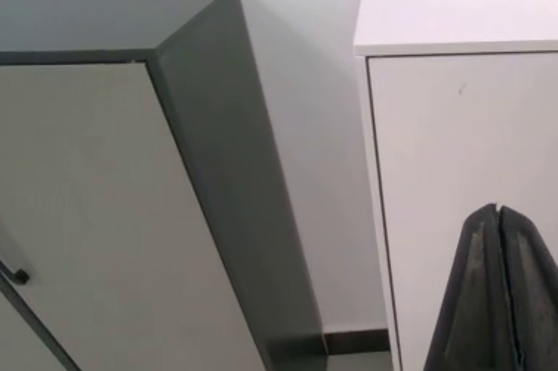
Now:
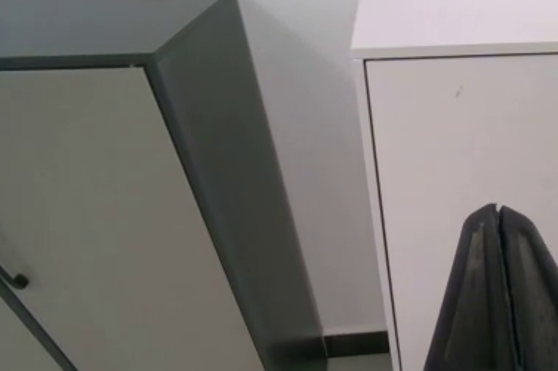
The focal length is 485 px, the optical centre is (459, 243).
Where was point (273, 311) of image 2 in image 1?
[273, 308]
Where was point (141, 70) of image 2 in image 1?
[142, 65]
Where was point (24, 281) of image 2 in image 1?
[25, 277]
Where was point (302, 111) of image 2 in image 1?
[304, 108]
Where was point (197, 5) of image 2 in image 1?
[199, 1]
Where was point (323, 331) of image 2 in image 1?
[323, 329]
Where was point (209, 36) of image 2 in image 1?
[211, 32]
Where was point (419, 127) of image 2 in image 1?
[421, 125]
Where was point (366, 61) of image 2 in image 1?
[368, 58]
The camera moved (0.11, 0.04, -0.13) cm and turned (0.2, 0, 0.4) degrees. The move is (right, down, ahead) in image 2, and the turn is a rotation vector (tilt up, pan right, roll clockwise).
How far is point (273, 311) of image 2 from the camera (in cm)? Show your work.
Same point in image 1: (273, 308)
Lens distortion: small
Corrected for the turn = (273, 308) rotated by (-0.2, 0, -0.4) degrees = (273, 311)
Shift in x = 273 - 273 = 0 px, too small to triangulate
Estimated depth ~ 66.4 cm
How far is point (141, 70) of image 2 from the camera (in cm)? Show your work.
Same point in image 1: (142, 65)
Lens distortion: small
Corrected for the turn = (142, 65) rotated by (-0.2, 0, -0.4) degrees = (141, 69)
Shift in y = 69 - 70 = -1 px, too small to triangulate
Estimated depth ~ 38.7 cm
